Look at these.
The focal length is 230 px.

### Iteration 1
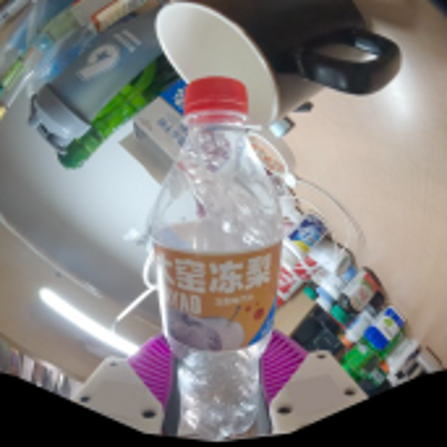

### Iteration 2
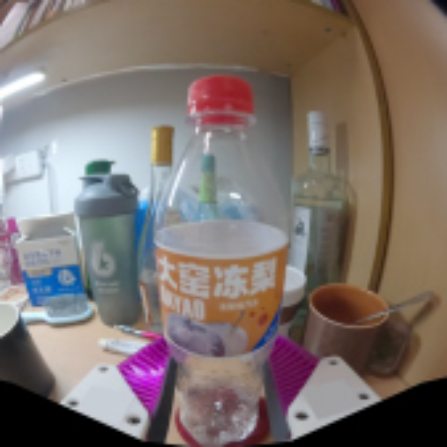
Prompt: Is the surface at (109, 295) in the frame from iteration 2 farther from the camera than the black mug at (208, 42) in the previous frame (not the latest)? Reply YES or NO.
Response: YES

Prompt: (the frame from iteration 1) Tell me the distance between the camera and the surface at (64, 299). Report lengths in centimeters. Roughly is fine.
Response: 42 cm

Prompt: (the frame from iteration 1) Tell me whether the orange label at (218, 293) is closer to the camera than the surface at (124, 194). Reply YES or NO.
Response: YES

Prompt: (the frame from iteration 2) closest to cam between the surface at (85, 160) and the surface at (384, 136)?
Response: the surface at (384, 136)

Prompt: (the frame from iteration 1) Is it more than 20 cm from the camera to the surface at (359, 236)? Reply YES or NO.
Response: YES

